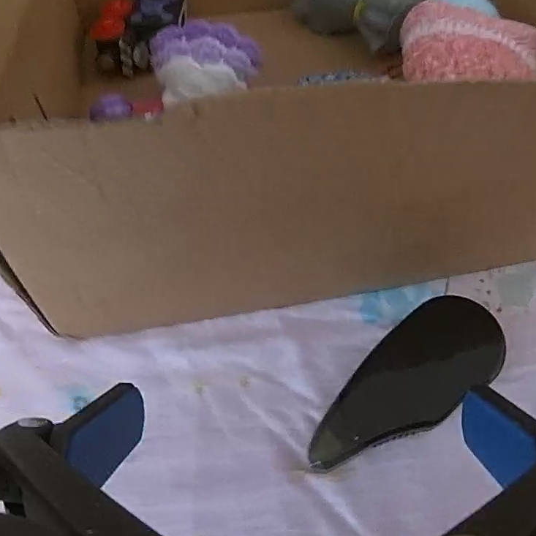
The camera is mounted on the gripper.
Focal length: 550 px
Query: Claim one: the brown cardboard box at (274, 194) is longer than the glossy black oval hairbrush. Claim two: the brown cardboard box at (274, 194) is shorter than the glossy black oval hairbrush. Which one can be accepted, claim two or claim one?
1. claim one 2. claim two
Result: 1
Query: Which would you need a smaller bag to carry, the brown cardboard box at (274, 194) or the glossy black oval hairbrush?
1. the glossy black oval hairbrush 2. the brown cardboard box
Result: 1
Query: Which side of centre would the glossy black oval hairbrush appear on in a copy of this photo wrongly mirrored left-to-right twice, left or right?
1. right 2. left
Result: 1
